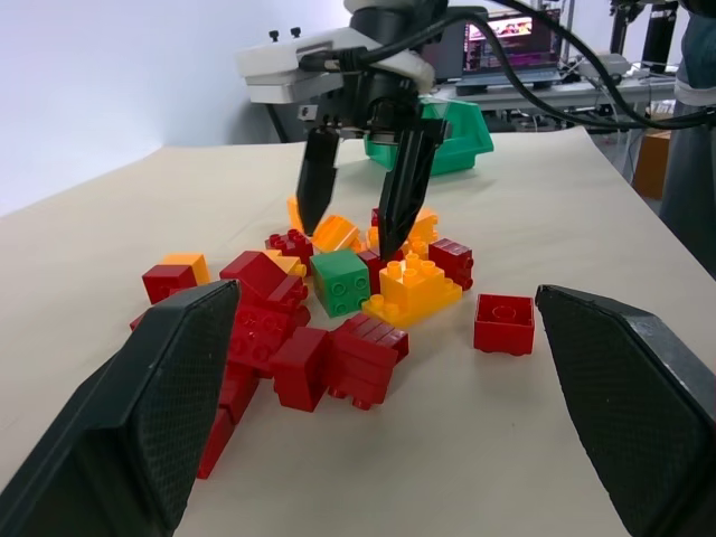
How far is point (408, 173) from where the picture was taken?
0.258m

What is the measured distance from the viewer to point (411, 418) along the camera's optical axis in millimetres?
222

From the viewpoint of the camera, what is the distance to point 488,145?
1.844 ft

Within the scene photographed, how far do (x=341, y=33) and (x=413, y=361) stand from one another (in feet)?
0.598

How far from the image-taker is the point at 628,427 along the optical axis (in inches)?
2.81

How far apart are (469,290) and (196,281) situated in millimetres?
202

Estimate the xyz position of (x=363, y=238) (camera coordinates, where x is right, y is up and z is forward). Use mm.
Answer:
(5, 29, 421)

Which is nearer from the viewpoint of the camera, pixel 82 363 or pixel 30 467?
pixel 30 467

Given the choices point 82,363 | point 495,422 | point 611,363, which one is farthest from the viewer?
point 82,363

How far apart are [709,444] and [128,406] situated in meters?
0.077

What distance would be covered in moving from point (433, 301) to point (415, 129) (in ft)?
0.360

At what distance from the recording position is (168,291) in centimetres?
31.3

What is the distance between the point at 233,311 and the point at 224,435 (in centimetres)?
14.0

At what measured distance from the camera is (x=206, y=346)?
3.18 inches

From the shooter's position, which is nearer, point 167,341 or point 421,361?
point 167,341

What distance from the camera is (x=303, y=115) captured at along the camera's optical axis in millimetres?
275

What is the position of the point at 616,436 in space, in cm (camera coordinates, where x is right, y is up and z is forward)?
(4.4, -2.8, 7.4)

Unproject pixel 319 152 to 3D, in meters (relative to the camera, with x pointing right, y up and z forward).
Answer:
(-0.026, 0.080, 0.301)

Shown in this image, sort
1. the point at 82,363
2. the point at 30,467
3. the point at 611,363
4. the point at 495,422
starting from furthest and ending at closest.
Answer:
the point at 82,363, the point at 495,422, the point at 611,363, the point at 30,467

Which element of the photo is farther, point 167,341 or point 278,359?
point 278,359

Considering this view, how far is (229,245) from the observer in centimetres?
43.3

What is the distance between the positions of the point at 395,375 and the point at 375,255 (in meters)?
0.095

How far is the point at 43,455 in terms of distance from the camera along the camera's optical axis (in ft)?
0.176
